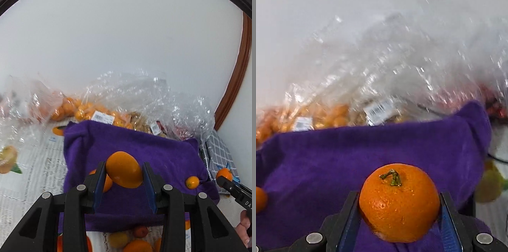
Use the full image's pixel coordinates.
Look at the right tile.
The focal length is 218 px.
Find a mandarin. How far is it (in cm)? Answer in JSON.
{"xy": [399, 209], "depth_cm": 9.9}
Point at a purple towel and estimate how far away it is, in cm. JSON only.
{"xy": [325, 156], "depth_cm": 32.5}
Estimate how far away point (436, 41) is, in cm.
26.1
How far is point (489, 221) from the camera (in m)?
0.191
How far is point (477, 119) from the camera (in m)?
0.260
